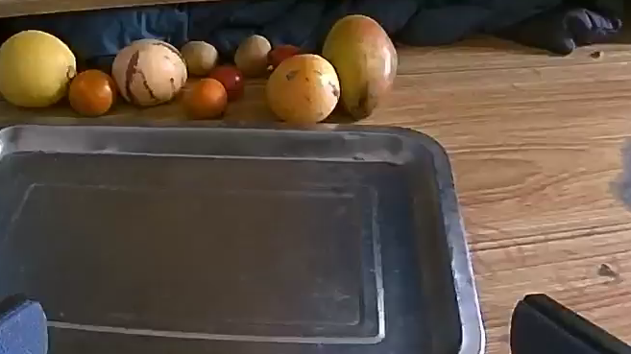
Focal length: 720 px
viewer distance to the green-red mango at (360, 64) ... 47.2 cm
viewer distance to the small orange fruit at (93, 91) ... 48.2 cm
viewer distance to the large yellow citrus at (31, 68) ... 47.9 cm
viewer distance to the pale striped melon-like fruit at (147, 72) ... 48.6 cm
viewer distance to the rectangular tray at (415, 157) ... 43.3 cm
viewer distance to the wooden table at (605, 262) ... 35.9 cm
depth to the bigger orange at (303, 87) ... 45.8 cm
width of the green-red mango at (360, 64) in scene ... 4.3 cm
